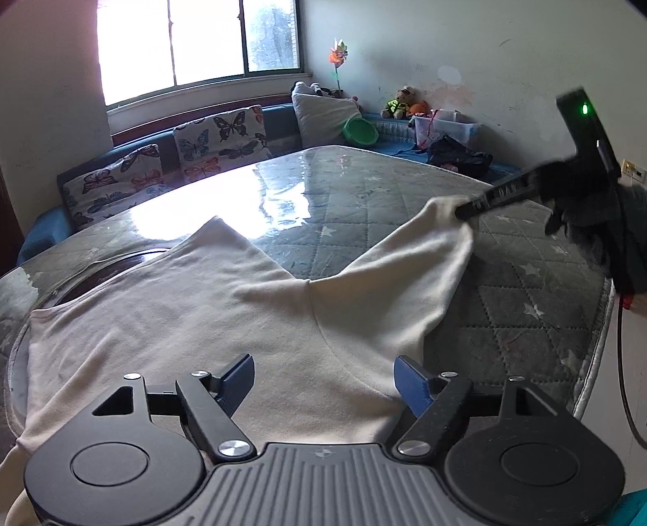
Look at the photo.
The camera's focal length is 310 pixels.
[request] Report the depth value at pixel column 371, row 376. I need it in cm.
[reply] 17.2 cm.
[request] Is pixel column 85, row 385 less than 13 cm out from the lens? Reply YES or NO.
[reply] NO.
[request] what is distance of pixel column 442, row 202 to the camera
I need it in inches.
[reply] 11.3 in.
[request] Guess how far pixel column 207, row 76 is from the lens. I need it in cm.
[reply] 229.7 cm.
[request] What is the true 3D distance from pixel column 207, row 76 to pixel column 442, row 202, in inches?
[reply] 112.9 in.
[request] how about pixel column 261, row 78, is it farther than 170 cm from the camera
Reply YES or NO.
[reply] YES.
